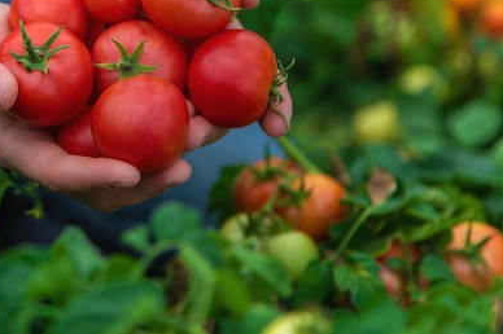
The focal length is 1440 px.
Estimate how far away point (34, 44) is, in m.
0.835
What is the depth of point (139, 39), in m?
0.846
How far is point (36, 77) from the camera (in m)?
0.822
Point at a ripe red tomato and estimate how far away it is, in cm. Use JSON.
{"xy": [47, 73], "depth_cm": 82.1}
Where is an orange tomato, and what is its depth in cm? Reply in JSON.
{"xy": [485, 256], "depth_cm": 94.8}
